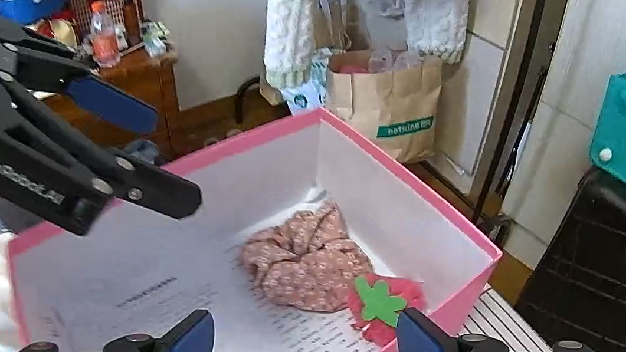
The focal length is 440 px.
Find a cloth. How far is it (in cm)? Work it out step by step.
Pixel: (305, 264)
Endpoints: (284, 223), (334, 311)
Apparent size = √((334 − 284)² + (311 − 223)²) = 101 px
Actual size ≈ 9.0 cm
Depth = focal length × actual size ÷ apparent size = 440 × 9.0 ÷ 101 = 39.2 cm
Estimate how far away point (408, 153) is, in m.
1.221
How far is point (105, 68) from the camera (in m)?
1.002
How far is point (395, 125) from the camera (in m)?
1.164
